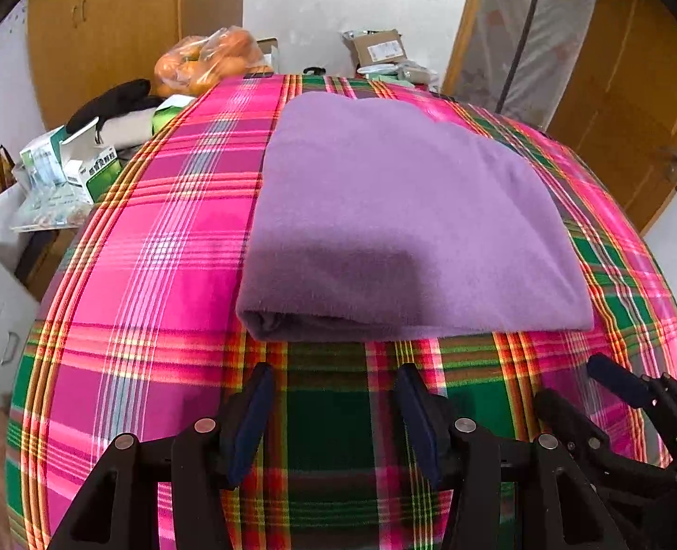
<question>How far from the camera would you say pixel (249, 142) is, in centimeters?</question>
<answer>I'd estimate 24.3 centimeters.</answer>
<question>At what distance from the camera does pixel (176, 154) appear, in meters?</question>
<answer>It's roughly 0.225 meters from the lens.</answer>
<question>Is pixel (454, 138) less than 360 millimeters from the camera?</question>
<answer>yep</answer>
